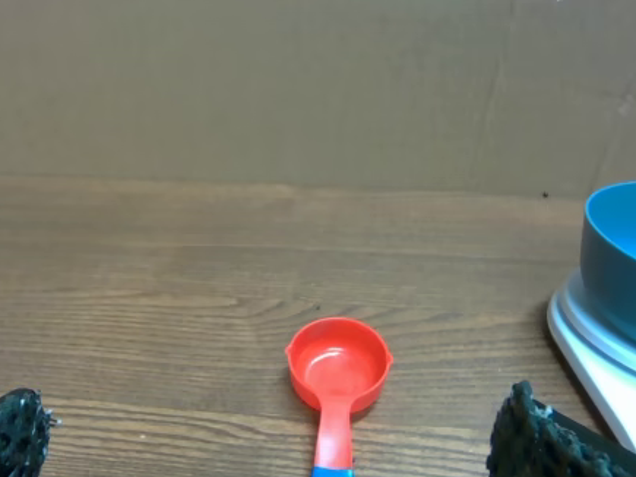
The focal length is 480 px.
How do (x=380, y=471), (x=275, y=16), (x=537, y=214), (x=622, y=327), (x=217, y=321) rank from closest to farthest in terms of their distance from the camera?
1. (x=380, y=471)
2. (x=622, y=327)
3. (x=217, y=321)
4. (x=275, y=16)
5. (x=537, y=214)

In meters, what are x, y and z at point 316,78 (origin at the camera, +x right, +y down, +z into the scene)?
(-0.003, -0.183, 0.549)

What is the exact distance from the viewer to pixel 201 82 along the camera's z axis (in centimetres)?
55.3

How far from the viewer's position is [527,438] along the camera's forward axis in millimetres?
87

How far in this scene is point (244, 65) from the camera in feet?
1.781

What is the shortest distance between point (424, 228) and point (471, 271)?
86 millimetres

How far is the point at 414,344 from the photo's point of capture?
14.21 inches

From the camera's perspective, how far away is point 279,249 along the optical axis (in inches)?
18.66

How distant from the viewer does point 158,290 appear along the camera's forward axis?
40.5cm

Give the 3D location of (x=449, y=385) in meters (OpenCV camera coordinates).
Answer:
(0.088, 0.099, 0.326)

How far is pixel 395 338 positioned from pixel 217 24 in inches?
15.36

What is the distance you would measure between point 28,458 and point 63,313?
325 mm

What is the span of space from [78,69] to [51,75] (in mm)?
36

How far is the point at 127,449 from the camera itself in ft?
0.873

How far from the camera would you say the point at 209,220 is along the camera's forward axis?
0.523m

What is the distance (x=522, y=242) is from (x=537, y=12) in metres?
0.238

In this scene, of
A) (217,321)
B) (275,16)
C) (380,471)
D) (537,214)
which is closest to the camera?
(380,471)

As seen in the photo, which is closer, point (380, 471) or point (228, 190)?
point (380, 471)

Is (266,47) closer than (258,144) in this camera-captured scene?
Yes

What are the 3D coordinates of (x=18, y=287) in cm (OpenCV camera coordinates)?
(-26.6, 4.3, 39.7)

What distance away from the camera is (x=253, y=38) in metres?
0.530

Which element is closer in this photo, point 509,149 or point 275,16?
point 275,16

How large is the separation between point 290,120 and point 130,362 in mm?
351
